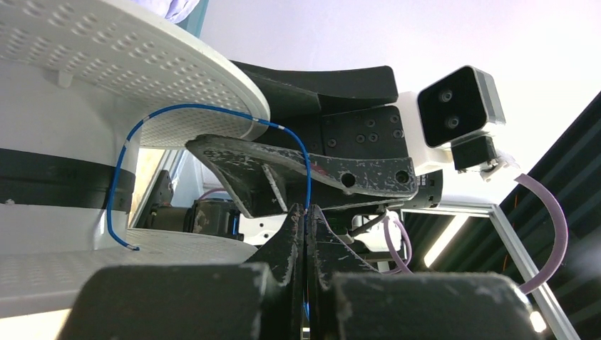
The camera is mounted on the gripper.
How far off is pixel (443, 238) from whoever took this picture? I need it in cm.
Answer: 323.9
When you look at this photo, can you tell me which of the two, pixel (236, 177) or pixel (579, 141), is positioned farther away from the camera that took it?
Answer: pixel (579, 141)
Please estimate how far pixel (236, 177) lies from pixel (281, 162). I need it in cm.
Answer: 3.3
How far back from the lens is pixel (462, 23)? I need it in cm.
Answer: 60.8
